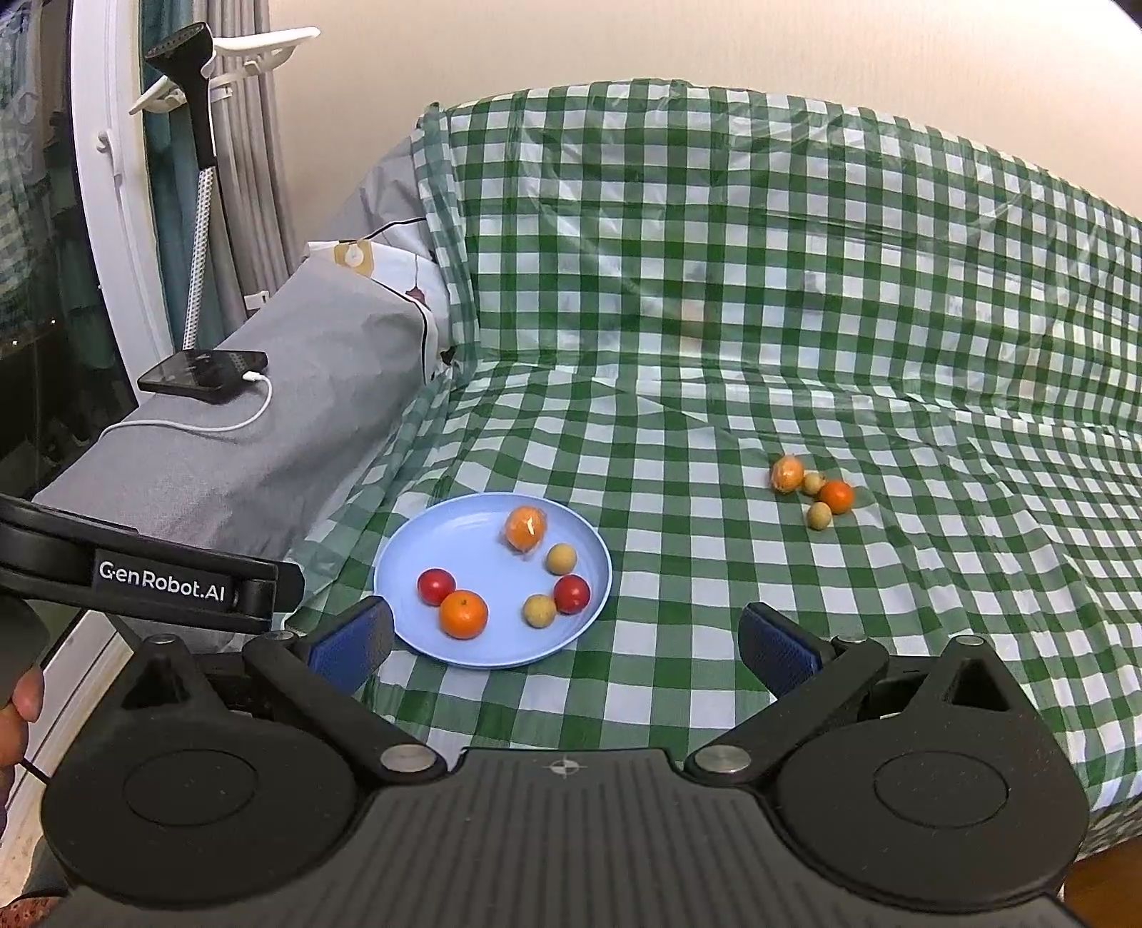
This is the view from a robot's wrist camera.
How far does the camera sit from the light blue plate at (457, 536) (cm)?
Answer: 49.2 cm
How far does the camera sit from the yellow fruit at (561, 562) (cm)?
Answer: 45.5 cm
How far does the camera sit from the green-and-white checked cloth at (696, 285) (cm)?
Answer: 72.5 cm
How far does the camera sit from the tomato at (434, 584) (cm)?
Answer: 41.9 cm
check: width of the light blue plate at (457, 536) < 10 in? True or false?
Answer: True
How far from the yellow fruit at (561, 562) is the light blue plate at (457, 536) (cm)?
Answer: 10.5 cm
